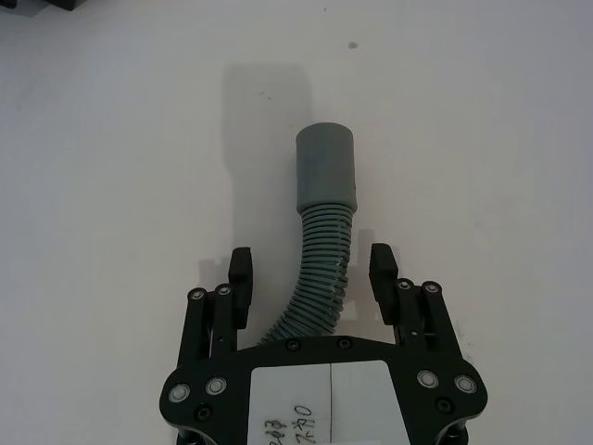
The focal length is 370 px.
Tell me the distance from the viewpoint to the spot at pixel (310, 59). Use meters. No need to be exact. 0.23
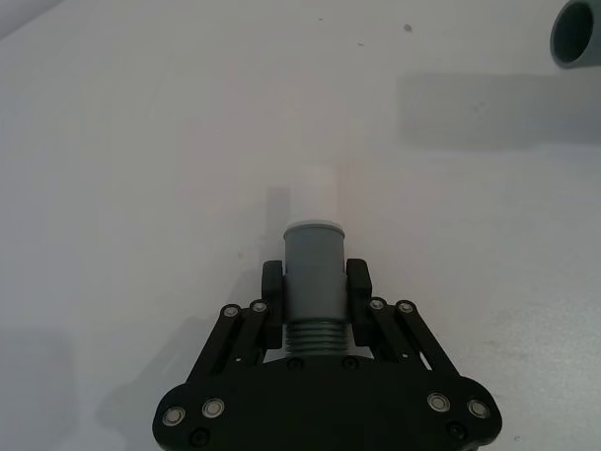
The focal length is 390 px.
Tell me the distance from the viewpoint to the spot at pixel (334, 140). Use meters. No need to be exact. 0.21
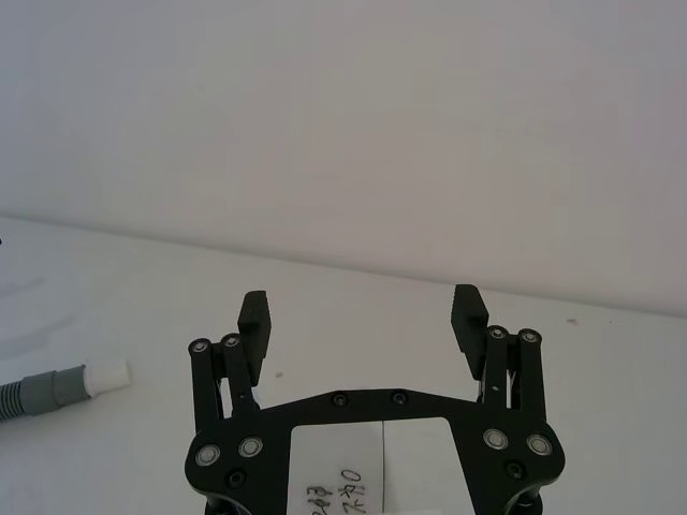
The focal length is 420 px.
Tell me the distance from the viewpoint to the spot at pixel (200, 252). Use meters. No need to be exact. 0.55
